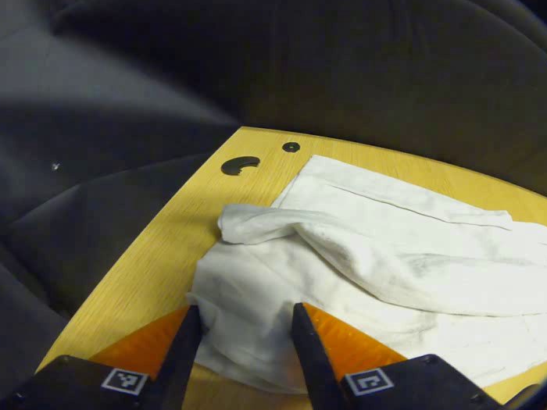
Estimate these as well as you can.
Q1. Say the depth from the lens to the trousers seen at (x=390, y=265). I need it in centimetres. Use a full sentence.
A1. The depth of the trousers seen at (x=390, y=265) is 13.6 cm.

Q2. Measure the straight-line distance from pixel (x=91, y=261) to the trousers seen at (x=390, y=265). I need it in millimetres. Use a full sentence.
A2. The segment joining pixel (x=91, y=261) and the trousers seen at (x=390, y=265) has a length of 469 mm.

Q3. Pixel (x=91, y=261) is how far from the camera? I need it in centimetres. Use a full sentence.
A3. The distance from the camera to pixel (x=91, y=261) is 36.0 cm.

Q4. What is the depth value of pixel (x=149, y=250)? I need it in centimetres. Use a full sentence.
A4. Pixel (x=149, y=250) has a depth from the camera of 17.4 cm.

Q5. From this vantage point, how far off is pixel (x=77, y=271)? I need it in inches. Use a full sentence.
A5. The depth of pixel (x=77, y=271) is 13.7 in.

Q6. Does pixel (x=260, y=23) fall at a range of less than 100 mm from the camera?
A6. no

